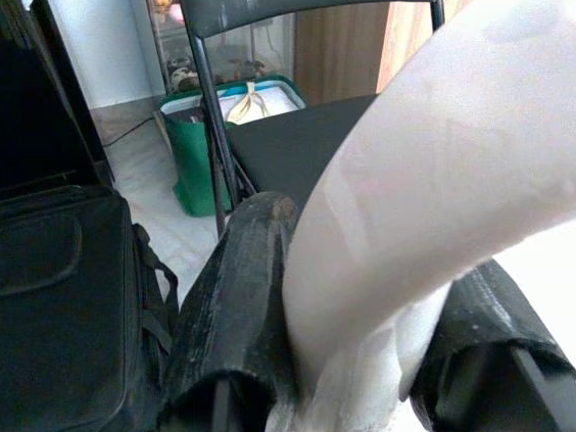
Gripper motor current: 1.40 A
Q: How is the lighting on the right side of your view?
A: Very bright and washed out.
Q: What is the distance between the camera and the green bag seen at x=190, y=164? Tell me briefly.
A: Looks like 100.2 centimeters.
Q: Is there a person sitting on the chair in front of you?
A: No, nobody is.
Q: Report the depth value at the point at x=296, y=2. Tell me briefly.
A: Depth: 60.2 centimeters.
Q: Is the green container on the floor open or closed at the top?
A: Open.
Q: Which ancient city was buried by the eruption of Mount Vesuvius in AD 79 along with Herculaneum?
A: Pompeii was buried by the eruption along with Herculaneum.
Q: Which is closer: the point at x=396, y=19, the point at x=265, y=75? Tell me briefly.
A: The point at x=396, y=19, by the look of it.
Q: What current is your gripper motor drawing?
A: 1.40 A
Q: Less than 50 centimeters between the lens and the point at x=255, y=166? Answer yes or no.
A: No
